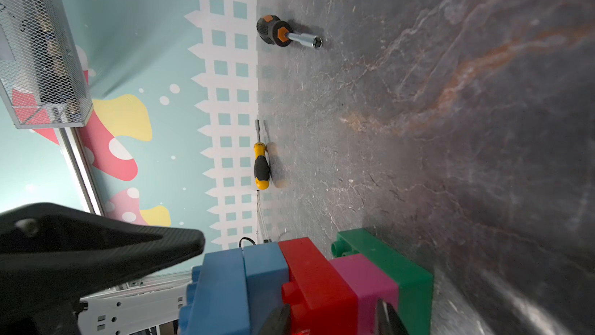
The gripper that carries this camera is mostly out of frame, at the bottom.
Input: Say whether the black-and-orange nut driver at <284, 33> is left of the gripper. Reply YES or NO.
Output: YES
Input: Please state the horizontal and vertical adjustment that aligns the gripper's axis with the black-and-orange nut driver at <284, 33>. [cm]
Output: left 5.5 cm; up 11.2 cm
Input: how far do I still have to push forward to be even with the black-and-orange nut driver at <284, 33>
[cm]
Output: around 26.2 cm
